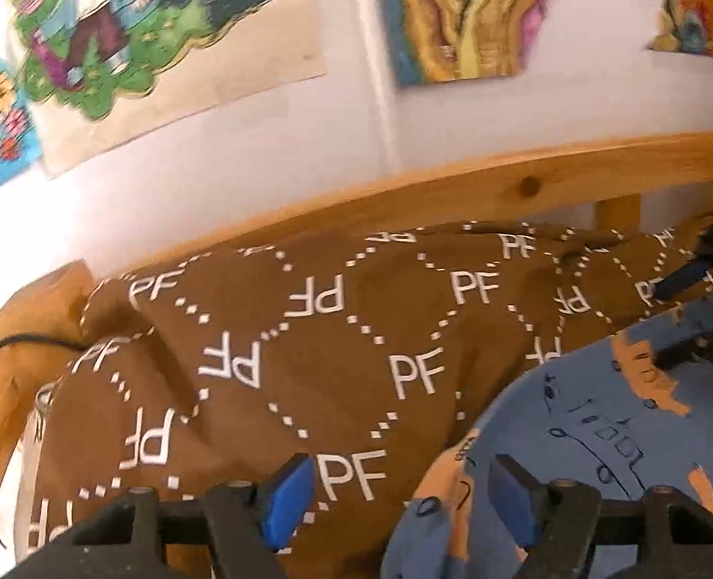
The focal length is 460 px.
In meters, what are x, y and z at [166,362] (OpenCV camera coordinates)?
(-0.095, 0.034, 0.209)

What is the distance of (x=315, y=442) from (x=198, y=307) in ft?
0.299

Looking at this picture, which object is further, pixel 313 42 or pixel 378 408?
pixel 313 42

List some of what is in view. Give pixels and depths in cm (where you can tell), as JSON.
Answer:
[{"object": "blue pants", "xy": [610, 436]}, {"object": "brown blanket", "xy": [298, 357], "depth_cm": 23.6}, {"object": "wooden bed rail", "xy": [518, 180], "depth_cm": 36.2}]

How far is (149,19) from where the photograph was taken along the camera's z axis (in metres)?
0.302

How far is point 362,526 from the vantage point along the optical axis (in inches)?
6.99

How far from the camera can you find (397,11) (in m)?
0.339

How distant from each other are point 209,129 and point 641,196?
42.1 cm

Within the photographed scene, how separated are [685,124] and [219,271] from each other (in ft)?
1.795

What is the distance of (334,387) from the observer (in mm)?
229

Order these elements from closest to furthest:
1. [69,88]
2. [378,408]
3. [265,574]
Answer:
[265,574]
[378,408]
[69,88]

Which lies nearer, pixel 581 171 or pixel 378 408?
pixel 378 408

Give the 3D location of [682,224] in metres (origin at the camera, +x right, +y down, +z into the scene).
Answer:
(0.349, -0.084, 0.396)

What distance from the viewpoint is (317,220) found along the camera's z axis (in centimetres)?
34.3

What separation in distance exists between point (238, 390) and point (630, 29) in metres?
0.512

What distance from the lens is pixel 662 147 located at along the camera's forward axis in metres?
0.366

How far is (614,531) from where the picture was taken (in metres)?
0.075

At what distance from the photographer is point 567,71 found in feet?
1.269
